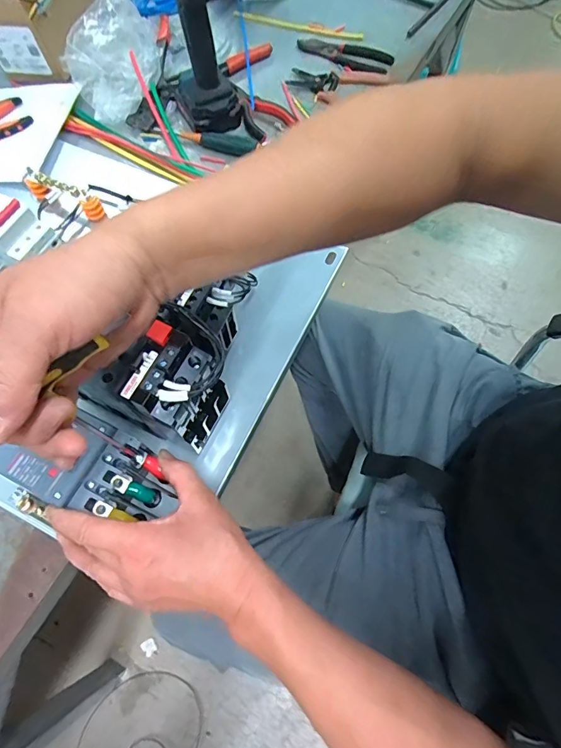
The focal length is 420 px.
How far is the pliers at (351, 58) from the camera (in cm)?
66.9
